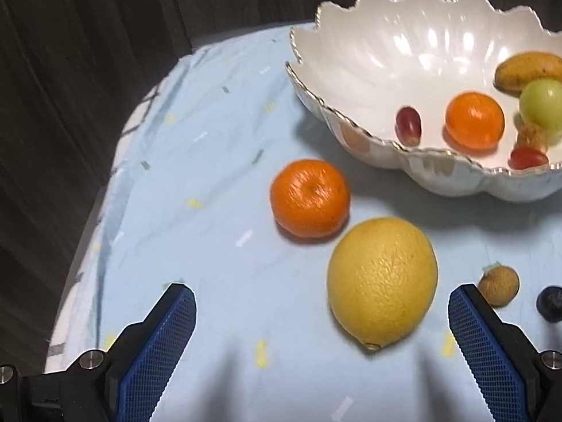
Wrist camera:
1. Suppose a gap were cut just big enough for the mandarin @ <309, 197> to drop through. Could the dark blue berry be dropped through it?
yes
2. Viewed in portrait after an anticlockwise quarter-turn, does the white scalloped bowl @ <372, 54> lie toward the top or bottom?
top
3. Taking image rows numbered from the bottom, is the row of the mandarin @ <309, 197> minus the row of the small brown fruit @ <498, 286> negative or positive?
positive
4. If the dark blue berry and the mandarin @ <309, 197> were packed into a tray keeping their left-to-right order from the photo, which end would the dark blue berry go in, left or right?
right
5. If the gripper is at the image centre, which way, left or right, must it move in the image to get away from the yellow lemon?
left
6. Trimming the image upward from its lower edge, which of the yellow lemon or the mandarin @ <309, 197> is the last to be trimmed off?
the mandarin
